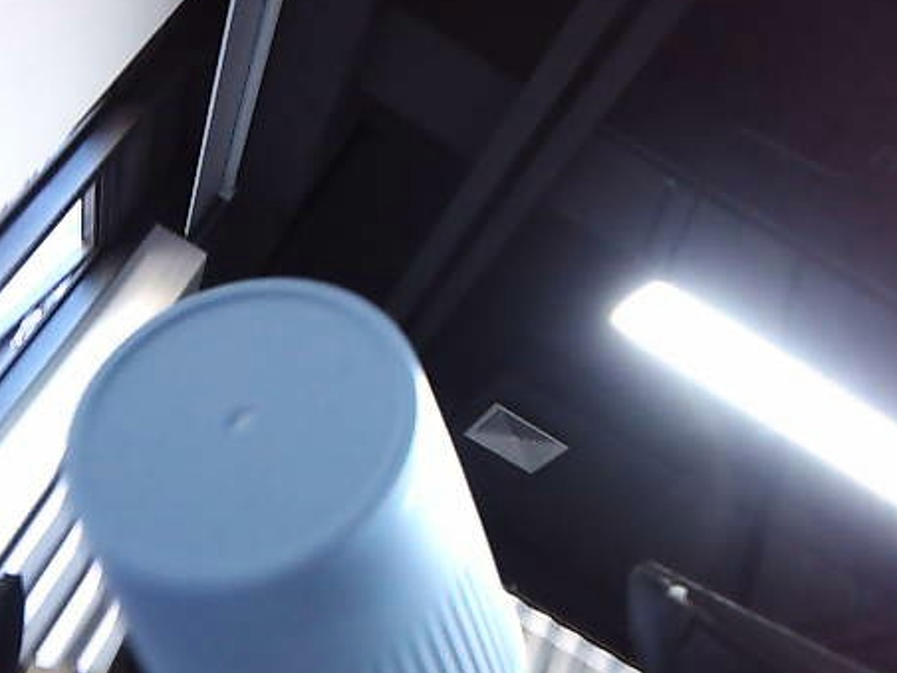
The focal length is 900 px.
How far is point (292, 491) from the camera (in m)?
0.14
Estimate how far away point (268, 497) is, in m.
0.14
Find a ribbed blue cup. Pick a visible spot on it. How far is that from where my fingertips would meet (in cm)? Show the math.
Where the fingertips would meet: pixel (328, 598), depth ~ 13.3 cm
Ribbed blue cup: pixel (270, 495), depth ~ 13.5 cm
Ahead = object depth - fingertip depth = 13.5 - 13.3 = 0.2 cm
Right of the fingertips ~ -0.9 cm
Down from the fingertips ~ -1.5 cm
Distance = sqrt(ahead**2 + right**2 + down**2) = sqrt(0.2**2 + (-0.9)**2 + (-1.5)**2) = 1.8 cm
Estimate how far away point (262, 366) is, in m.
0.15
